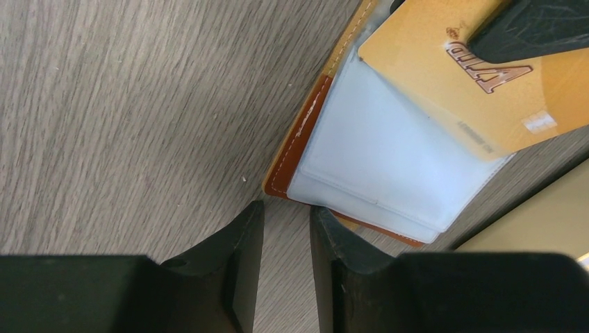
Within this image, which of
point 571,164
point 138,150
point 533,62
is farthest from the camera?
point 571,164

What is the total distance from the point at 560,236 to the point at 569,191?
2.6 centimetres

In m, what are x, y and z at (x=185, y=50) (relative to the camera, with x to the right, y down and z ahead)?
(-0.038, -0.044, 0.109)

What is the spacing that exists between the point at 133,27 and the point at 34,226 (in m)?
0.106

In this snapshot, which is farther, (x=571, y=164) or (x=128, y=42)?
(x=571, y=164)

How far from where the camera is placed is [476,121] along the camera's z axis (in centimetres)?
12.4

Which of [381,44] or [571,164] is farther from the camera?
[571,164]

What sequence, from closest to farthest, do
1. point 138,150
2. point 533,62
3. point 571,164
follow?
point 533,62 → point 138,150 → point 571,164

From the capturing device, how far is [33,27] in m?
0.099

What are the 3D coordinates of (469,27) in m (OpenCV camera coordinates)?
(0.060, -0.048, 0.100)

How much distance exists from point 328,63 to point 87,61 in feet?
0.287

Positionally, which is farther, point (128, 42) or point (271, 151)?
point (271, 151)

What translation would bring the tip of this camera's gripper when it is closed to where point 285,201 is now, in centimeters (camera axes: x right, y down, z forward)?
(0.0, -0.2, 0.3)

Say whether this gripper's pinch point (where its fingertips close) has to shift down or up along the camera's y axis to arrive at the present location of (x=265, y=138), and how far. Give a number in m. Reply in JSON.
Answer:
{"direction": "up", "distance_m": 0.032}

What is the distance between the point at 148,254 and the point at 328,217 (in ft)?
0.332

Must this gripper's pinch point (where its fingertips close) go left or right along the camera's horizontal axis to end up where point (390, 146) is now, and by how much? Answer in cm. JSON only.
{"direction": "right", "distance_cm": 4.5}

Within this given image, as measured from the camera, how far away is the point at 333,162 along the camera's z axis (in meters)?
0.124

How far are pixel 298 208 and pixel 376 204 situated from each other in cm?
4.0

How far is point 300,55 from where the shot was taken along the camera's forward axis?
11.5 cm

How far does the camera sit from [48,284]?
3.2 cm

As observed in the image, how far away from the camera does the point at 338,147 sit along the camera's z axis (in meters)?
0.122

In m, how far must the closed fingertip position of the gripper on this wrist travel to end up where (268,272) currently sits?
0.052

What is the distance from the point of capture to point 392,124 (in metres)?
0.123

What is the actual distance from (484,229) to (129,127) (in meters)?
0.201

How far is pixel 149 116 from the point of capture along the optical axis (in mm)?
120

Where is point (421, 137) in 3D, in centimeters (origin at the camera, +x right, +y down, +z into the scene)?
(5.6, -1.4, 12.8)

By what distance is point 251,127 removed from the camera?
12.8 cm
